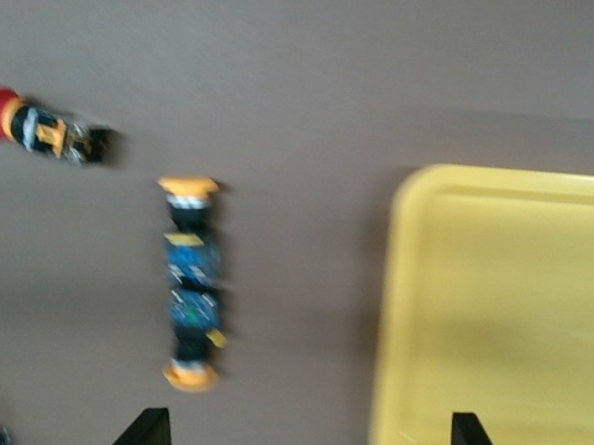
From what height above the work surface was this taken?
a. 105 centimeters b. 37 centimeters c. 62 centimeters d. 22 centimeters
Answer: b
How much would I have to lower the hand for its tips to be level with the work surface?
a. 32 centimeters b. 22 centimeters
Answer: b
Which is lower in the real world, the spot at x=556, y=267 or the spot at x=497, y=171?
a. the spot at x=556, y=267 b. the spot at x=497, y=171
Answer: a
